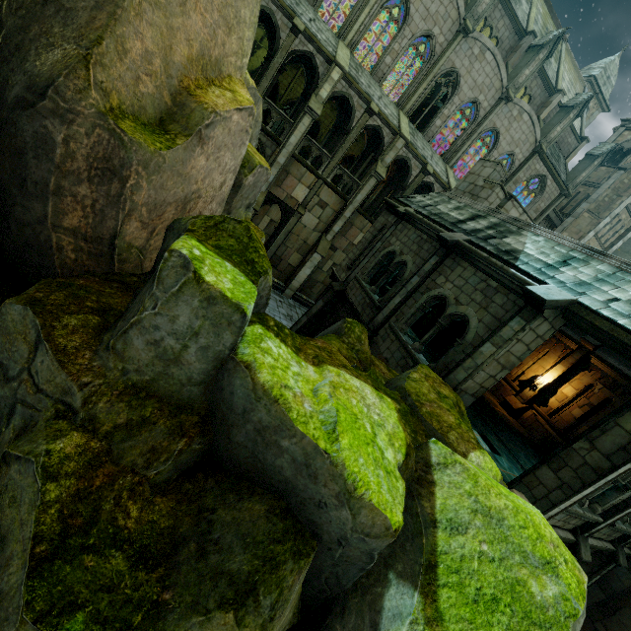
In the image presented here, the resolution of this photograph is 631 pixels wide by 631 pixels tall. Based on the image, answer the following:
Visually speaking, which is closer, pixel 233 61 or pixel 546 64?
pixel 233 61

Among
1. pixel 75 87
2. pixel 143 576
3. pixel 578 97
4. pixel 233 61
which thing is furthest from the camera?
pixel 578 97

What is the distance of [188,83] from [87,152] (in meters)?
1.70

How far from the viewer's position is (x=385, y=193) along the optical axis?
87.0 feet

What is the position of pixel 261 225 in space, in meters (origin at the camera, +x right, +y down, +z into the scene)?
(-3.91, -6.56, 22.94)

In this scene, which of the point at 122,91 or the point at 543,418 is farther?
the point at 543,418

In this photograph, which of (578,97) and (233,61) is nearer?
(233,61)

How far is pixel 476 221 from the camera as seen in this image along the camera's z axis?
11.3m

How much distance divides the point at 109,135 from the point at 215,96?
69.4 inches

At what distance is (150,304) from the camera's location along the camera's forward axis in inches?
107

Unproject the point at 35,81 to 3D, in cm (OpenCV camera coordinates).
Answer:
(-273, -229, 308)

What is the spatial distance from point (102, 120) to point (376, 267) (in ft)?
37.3

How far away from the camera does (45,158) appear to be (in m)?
3.23

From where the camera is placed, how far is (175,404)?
2.94 m

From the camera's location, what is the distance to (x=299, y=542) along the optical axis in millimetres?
2570

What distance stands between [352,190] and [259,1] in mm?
18816

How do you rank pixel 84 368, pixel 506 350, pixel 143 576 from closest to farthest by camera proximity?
pixel 143 576
pixel 84 368
pixel 506 350

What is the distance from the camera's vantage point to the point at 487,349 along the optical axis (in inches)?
308

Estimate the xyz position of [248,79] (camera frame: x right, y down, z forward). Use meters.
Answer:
(-1.26, -4.48, 5.98)

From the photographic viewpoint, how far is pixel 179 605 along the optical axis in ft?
7.59

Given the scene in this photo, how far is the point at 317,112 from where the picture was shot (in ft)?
62.7

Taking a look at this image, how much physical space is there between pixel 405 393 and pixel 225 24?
6.60 metres

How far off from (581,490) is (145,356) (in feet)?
30.5
